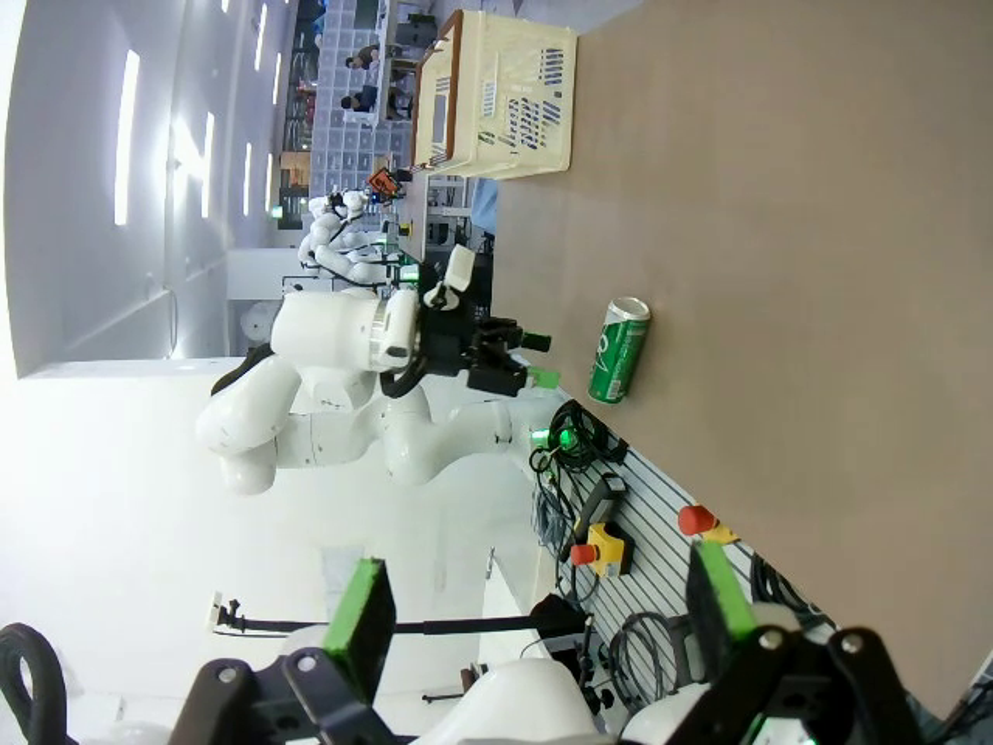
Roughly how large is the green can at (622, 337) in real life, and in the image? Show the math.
Physical size ~ 14.1 cm
Opposite edges: (604, 402), (633, 298)
Size in pixels = sqrt((633 - 604)**2 + (402 - 298)**2) = 108 px
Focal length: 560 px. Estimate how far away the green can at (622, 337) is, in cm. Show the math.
Distance from the camera = focal length * physical size / size in pixels = 560 * 14.1 / 108 = 73.1 cm
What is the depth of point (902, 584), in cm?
32.7
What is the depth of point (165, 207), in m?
3.562
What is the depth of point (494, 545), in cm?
218.8
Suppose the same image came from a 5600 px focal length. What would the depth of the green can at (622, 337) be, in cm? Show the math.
Distance from the camera = focal length * physical size / size in pixels = 5600 * 14.1 / 108 = 731.1 cm
